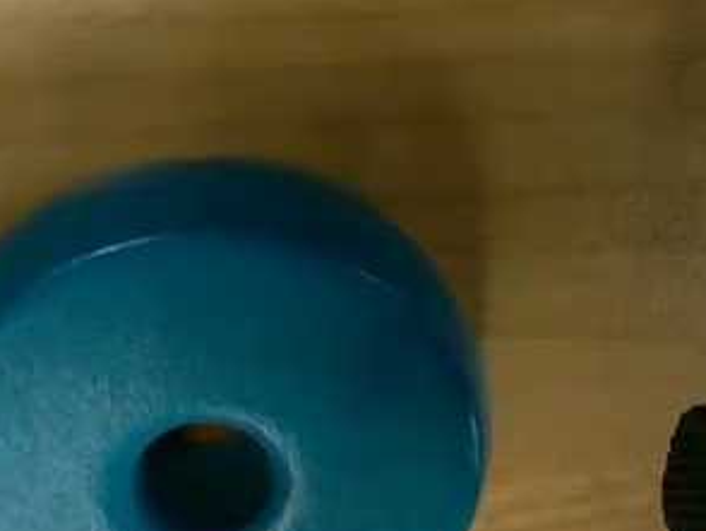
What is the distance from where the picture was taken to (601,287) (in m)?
0.13

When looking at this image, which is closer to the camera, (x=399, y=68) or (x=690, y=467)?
(x=690, y=467)

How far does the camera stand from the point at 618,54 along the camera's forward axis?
0.365ft

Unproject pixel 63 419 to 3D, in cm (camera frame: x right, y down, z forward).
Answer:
(-3.0, 1.6, 9.8)

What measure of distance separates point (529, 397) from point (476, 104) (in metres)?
0.04

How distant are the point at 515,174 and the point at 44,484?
65mm

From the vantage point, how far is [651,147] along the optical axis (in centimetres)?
11.8

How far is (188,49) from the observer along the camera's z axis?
0.10 metres

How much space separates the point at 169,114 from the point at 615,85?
52 mm

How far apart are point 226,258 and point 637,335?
0.06 meters

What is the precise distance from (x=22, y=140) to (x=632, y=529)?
3.97 inches

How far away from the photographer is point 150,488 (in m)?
0.11

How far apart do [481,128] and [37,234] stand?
0.172ft

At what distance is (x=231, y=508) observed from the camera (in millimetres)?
112

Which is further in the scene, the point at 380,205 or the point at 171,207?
the point at 380,205

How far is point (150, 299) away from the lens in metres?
0.09

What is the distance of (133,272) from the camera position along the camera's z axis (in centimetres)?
9.2

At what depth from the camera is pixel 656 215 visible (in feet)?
0.40

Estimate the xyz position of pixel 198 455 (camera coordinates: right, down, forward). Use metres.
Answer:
(-0.018, 0.022, 0.112)

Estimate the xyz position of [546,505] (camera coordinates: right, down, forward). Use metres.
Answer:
(0.026, 0.033, 0.141)

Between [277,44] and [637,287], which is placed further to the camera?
[637,287]
